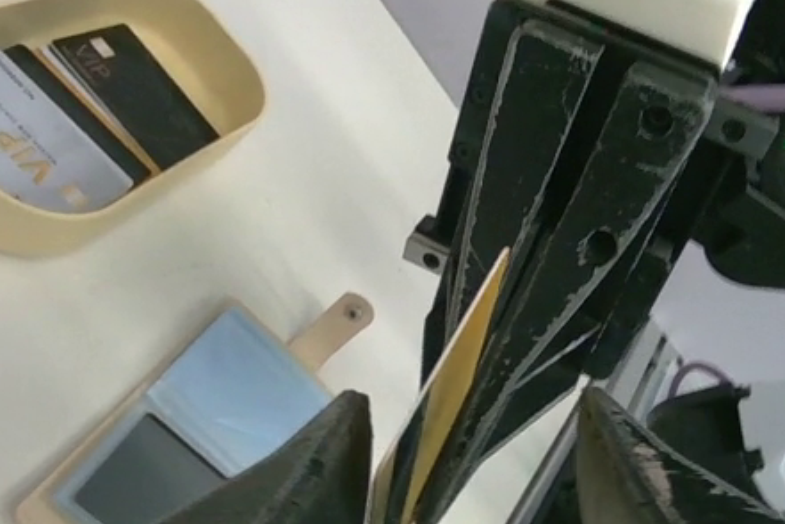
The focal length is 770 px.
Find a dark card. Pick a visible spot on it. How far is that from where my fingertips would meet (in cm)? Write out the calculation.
Where the fingertips would meet: at (472, 405), depth: about 14.9 cm
Dark card: at (105, 56), depth: about 40.5 cm
Forward = object depth - fingertip depth = 40.5 - 14.9 = 25.6 cm
Right of the fingertips: about -19.8 cm
Down from the fingertips: about -15.2 cm
Straight-line distance = sqrt(forward^2 + right^2 + down^2) = sqrt(25.6^2 + (-19.8)^2 + (-15.2)^2) = 35.8 cm
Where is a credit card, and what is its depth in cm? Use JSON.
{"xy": [420, 457], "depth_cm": 18.1}
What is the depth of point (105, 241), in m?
0.370
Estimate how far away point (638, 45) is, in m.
0.185
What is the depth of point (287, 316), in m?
0.435
